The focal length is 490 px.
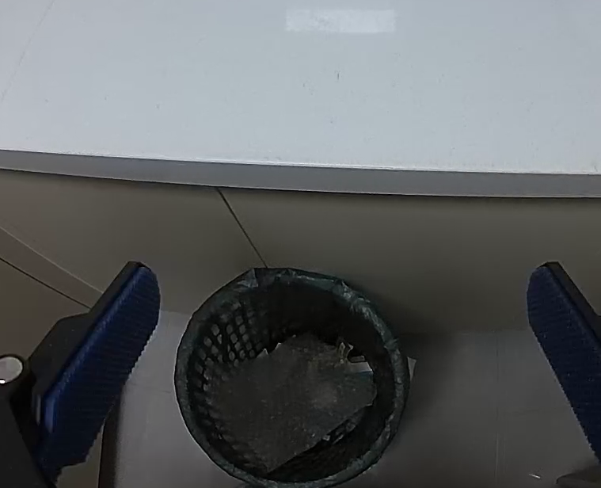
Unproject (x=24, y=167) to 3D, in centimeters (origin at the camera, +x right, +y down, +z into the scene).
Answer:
(-24.9, -5.6, 38.4)

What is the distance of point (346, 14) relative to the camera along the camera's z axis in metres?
0.358

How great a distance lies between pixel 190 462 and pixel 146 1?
994mm

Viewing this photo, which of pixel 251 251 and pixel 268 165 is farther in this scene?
pixel 251 251

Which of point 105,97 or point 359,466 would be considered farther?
point 359,466

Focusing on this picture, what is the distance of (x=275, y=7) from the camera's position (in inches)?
14.56

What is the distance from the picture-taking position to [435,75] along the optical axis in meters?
0.327

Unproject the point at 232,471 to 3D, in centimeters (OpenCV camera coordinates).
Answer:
(-8.6, 28.1, 54.7)

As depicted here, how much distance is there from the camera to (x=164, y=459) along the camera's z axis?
106.2 centimetres

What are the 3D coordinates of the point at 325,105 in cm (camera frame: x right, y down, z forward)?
(1.7, -9.6, 33.0)

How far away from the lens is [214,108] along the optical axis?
341 millimetres

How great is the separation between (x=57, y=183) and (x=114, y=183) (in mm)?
74

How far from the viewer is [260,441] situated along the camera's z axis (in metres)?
0.600

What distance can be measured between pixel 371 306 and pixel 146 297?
493 millimetres

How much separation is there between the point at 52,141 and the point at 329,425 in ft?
1.645

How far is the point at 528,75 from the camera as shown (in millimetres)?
317

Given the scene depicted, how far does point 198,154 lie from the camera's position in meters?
0.329

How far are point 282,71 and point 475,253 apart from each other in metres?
0.277

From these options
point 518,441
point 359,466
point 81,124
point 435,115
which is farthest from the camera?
point 518,441

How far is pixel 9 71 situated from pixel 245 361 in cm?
53.0

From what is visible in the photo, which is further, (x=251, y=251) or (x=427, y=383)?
(x=427, y=383)

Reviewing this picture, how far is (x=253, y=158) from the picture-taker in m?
0.322

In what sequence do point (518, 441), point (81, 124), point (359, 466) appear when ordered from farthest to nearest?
point (518, 441)
point (359, 466)
point (81, 124)
